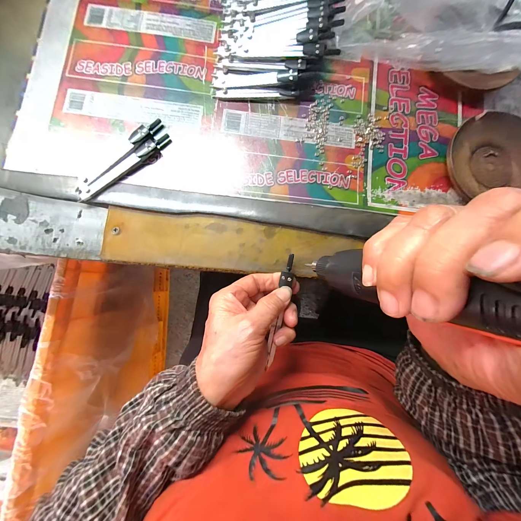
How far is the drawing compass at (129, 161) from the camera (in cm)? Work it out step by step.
Edges: (80, 202), (165, 128)
True span ≈ 12.2 cm
Span in the image = √((165 - 80)² + (202 - 128)²) = 113 px
Focal length ≈ 220 px
Distance from the camera = focal length · true span / span in the image = 220 · 12.2 / 113 = 23.8 cm
